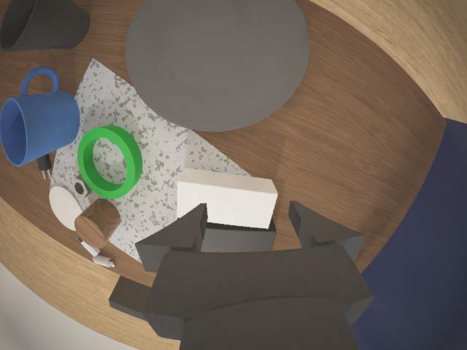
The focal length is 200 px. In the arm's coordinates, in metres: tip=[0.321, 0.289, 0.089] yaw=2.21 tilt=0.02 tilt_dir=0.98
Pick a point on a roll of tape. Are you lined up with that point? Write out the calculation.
Roll of tape: pixel (128, 152)
Going straight down, the gripper lands at: (241, 161)
Gap right in the picture ≈ -0.137 m
Gap up in the picture ≈ 0.025 m
Picture right, in the arm's axes = (cos(yaw), sin(yaw)) = (cos(2.21), sin(2.21)) = (-0.597, 0.803)
Picture up, in the arm's axes = (-sin(yaw), cos(yaw)) = (-0.803, -0.597)
Move = gap right · picture right + gap up · picture up = -0.137 · (-0.597, 0.803) + 0.025 · (-0.803, -0.597) = (0.062, -0.125) m
Goal = tip + move = (0.321, 0.289) + (0.062, -0.125) = (0.383, 0.164) m
Length of the move = √(0.062² + (-0.125)²) = 0.140 m
Lined up (within 0.02 m)? 0.140 ≥ 0.02, so no
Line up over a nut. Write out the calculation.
Nut: pixel (79, 188)
Going straight down, the gripper lands at: (241, 161)
Gap right in the picture ≈ -0.261 m
Gap up in the picture ≈ -0.033 m
Picture right, in the arm's axes = (cos(yaw), sin(yaw)) = (cos(2.21), sin(2.21)) = (-0.597, 0.803)
Picture up, in the arm's axes = (-sin(yaw), cos(yaw)) = (-0.803, -0.597)
Move = gap right · picture right + gap up · picture up = -0.261 · (-0.597, 0.803) + (-0.033) · (-0.803, -0.597) = (0.182, -0.190) m
Goal = tip + move = (0.321, 0.289) + (0.182, -0.190) = (0.503, 0.099) m
Length of the move = √(0.182² + (-0.190)²) = 0.263 m
Already lined up (within 0.02 m)? 0.263 ≥ 0.02, so no
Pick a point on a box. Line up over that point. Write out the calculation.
Box: pixel (227, 197)
Going straight down, the gripper lands at: (241, 161)
Gap right in the picture ≈ -0.018 m
Gap up in the picture ≈ -0.026 m
Picture right, in the arm's axes = (cos(yaw), sin(yaw)) = (cos(2.21), sin(2.21)) = (-0.597, 0.803)
Picture up, in the arm's axes = (-sin(yaw), cos(yaw)) = (-0.803, -0.597)
Move = gap right · picture right + gap up · picture up = -0.018 · (-0.597, 0.803) + (-0.026) · (-0.803, -0.597) = (0.032, 0.001) m
Goal = tip + move = (0.321, 0.289) + (0.032, 0.001) = (0.353, 0.290) m
Length of the move = √(0.032² + 0.001²) = 0.032 m
Already lined up (within 0.02 m)? 0.032 ≥ 0.02, so no
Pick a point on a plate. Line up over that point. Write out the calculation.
Plate: pixel (217, 60)
Going straight down, the gripper lands at: (241, 161)
Gap right in the picture ≈ -0.027 m
Gap up in the picture ≈ 0.125 m
Picture right, in the arm's axes = (cos(yaw), sin(yaw)) = (cos(2.21), sin(2.21)) = (-0.597, 0.803)
Picture up, in the arm's axes = (-sin(yaw), cos(yaw)) = (-0.803, -0.597)
Move = gap right · picture right + gap up · picture up = -0.027 · (-0.597, 0.803) + 0.125 · (-0.803, -0.597) = (-0.084, -0.096) m
Goal = tip + move = (0.321, 0.289) + (-0.084, -0.096) = (0.237, 0.193) m
Length of the move = √((-0.084)² + (-0.096)²) = 0.128 m
Already lined up (within 0.02 m)? 0.128 ≥ 0.02, so no
